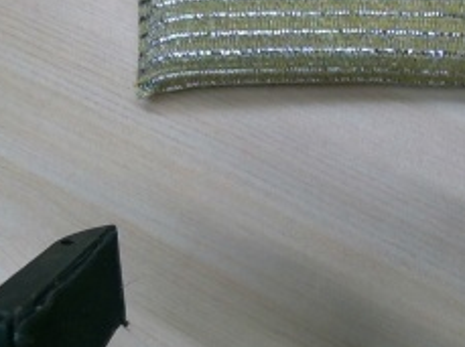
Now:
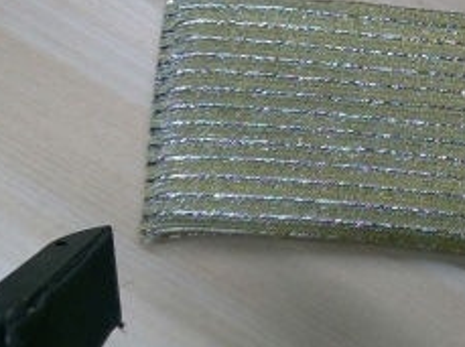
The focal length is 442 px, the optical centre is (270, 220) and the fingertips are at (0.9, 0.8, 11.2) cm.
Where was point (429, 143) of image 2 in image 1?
out of view
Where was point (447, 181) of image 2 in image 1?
[452, 2]
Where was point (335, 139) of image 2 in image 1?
out of view
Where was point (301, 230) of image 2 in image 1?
[302, 63]
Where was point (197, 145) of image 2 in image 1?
out of view
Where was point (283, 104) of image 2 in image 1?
out of view
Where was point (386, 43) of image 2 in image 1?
out of view
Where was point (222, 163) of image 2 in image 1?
[215, 2]
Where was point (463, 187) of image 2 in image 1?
out of view
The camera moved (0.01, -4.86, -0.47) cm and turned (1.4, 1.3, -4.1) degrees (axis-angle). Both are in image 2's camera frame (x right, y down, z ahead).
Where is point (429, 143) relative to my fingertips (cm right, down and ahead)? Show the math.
Same point in image 1: out of view, so can't triangulate
Depth ~ 15.0 cm
Right of the camera = (x - centre x) * depth / focal length = (429 - 270) * 15.0 / 442 = 5.4 cm
Down from the camera = (y - centre y) * depth / focal length = (143 - 220) * 15.0 / 442 = -2.6 cm
Offset = (right, down, depth) - fingertips = (5.4, -2.6, 15.0) - (0.9, 0.8, 11.2) = (4.5, -3.4, 3.8) cm
Would the fingertips close on that exact spot? no
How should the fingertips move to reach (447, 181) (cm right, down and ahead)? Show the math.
Same point in image 1: (452, 2)
Lens distortion: small
With the camera's turn undone = (452, 2) rotated by (-1.4, -1.3, 4.1) degrees = (453, 30)
Disparity in y = 30 - 181 = -151 px
Pixels from centre = 30 - 220 = -190 px
Depth = (focal length * move down - pixels from centre * move ahead) / disparity = (442 * (-4.86) - (-190) * (-0.47)) / (-151) = (-2148.12 - 89.3) / (-151) = -2237.42 / (-151) = 14.8 cm
Right of the camera = (x - centre x) * depth / focal length = (447 - 270) * 14.8 / 442 = 5.9 cm
Down from the camera = (y - centre y) * depth / focal length = (181 - 220) * 14.8 / 442 = -1.3 cm
Offset = (right, down, depth) - fingertips = (5.9, -1.3, 14.8) - (0.9, 0.8, 11.2) = (5.0, -2.1, 3.6) cm
Would the fingertips close on that exact spot? no
